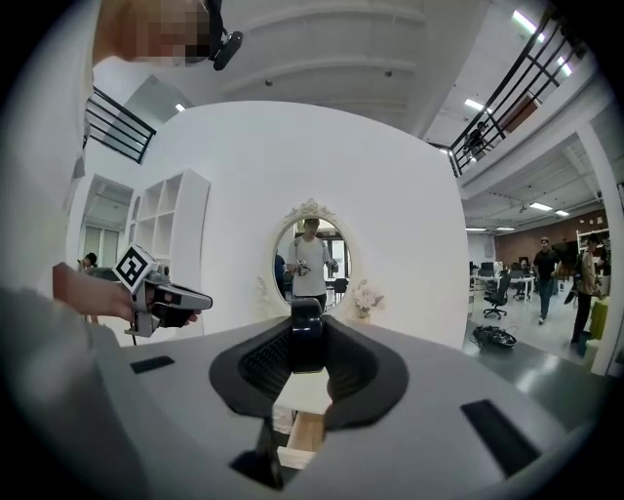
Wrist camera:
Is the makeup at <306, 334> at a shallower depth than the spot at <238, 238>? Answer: Yes
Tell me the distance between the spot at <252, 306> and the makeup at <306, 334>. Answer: That's roughly 89.4 cm.
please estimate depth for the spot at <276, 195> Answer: The camera is 88.5 cm from the spot at <276, 195>.
